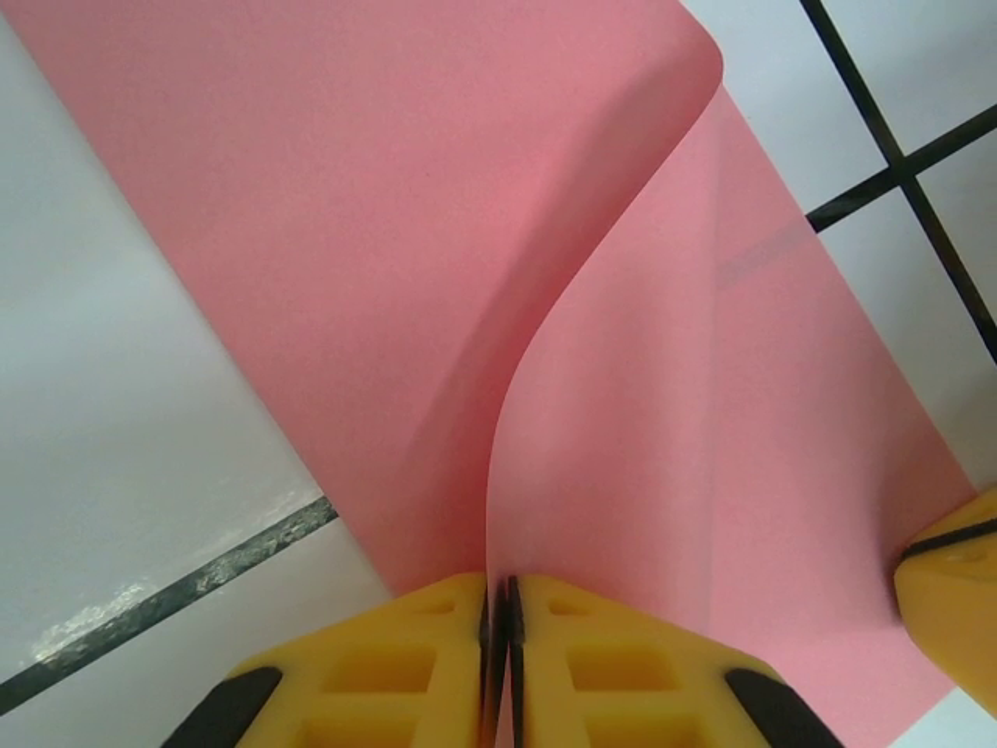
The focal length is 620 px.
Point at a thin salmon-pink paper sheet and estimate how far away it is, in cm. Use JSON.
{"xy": [489, 240], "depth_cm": 10.0}
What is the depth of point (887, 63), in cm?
11.4
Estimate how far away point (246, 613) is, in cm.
9.3
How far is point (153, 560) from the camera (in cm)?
9.2
